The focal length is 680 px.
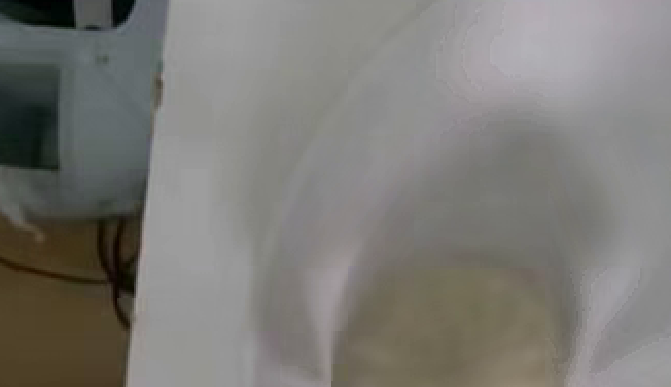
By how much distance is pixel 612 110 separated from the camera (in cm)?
24.5

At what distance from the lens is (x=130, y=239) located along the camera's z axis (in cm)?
105.3

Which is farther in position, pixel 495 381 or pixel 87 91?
pixel 87 91

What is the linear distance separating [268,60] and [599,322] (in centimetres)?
16.3

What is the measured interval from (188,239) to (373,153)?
8.4 cm

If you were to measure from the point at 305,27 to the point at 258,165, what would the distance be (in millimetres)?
57

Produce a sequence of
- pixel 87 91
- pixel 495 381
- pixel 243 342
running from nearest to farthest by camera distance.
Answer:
pixel 495 381 → pixel 243 342 → pixel 87 91

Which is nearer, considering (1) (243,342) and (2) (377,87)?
(2) (377,87)

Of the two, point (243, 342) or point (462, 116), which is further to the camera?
point (243, 342)

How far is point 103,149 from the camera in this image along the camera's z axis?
861mm

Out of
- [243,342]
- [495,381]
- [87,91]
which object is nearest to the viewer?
[495,381]

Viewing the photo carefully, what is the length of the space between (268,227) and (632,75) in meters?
0.149

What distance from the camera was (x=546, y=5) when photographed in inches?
9.49

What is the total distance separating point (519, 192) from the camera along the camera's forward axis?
0.816ft

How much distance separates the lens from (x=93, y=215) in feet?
3.054

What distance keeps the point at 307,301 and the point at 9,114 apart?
0.767m

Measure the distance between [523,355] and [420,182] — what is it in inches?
2.91

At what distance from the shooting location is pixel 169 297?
0.276 meters

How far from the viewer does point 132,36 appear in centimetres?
84.5

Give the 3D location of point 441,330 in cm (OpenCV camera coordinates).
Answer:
(4.0, 5.1, 24.7)

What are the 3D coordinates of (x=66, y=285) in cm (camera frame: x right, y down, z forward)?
(-41.8, 14.7, 112.2)

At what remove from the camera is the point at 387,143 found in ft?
0.812

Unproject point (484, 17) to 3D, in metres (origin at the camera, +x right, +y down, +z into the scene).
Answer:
(0.053, -0.062, 0.242)
